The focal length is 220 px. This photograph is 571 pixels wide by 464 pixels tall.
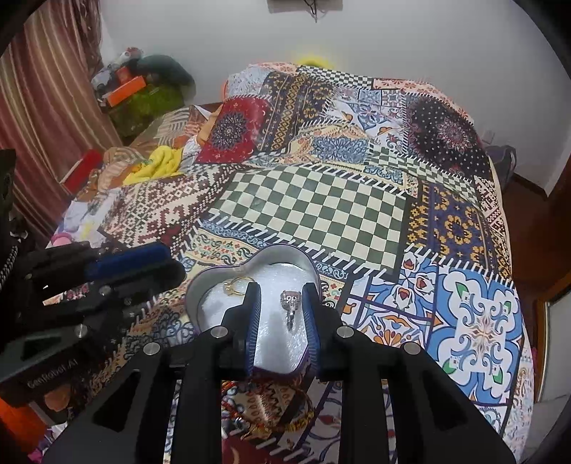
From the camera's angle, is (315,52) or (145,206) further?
(315,52)

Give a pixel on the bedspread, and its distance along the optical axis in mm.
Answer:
[321, 207], 231 mm

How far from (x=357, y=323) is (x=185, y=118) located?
1055 mm

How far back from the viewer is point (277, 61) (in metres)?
1.071

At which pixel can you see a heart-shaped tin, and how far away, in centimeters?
(282, 250), 17.5 centimeters

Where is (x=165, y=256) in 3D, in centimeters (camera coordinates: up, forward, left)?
(-1.5, 12.4, 7.5)

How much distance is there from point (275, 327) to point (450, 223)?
0.222 m

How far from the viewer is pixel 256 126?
1.612 feet

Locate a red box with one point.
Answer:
(83,167)

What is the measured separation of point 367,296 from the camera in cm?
17.2

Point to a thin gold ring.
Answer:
(235, 284)

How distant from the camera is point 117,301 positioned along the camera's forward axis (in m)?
0.082

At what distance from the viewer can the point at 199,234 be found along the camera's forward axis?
0.752ft

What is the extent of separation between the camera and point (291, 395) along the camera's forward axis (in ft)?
0.410

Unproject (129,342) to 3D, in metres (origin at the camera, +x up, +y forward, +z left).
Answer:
(-0.107, 0.155, 0.150)

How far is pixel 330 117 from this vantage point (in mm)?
430

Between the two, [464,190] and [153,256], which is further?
[464,190]

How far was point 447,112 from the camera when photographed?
1.350 ft

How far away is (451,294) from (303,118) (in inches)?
17.89

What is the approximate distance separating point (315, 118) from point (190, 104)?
1571 mm

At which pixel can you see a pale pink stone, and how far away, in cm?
(291, 303), 15.2 cm

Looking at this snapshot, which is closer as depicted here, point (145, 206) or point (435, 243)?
point (435, 243)
